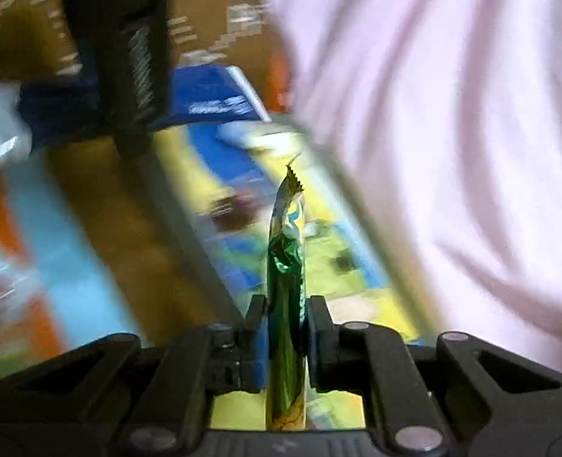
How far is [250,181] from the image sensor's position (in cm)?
41.2

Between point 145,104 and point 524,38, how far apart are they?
18.59 inches

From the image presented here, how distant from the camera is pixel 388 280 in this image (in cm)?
47.7

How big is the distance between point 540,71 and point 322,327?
472 mm

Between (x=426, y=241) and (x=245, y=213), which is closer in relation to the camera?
(x=245, y=213)

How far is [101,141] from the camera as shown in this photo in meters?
0.326

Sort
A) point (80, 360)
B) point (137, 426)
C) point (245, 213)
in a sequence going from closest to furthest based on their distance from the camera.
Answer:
point (137, 426), point (80, 360), point (245, 213)

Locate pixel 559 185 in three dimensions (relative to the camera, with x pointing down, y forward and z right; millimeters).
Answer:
(-43, 434, 308)

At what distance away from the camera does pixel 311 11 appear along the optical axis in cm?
49.2

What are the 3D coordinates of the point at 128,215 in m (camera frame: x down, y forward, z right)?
(-0.008, 0.304, -0.106)

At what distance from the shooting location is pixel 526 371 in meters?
0.074

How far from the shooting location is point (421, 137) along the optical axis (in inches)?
18.00

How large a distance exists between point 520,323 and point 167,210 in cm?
38.4

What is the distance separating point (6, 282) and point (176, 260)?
0.119m

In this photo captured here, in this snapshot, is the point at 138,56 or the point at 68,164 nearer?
the point at 138,56

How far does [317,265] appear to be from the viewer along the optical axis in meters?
0.421

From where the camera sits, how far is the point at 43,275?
0.227 m
